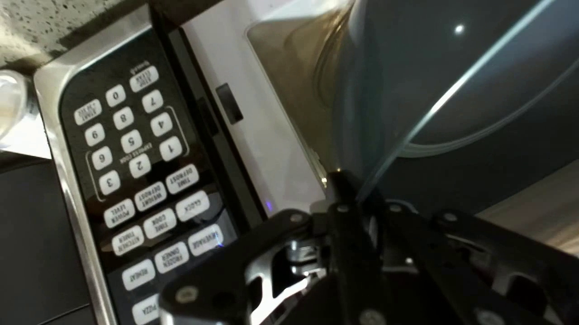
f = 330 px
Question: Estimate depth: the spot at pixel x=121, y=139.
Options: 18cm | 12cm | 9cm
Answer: 18cm

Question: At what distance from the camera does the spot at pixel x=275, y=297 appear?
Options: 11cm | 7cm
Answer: 11cm

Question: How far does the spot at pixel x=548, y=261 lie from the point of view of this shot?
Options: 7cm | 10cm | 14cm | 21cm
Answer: 10cm

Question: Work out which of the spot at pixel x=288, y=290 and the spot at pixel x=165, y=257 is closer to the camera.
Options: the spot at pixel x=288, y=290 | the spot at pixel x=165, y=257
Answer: the spot at pixel x=288, y=290

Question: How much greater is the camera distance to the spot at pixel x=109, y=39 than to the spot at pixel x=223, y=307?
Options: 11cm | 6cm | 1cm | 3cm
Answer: 11cm

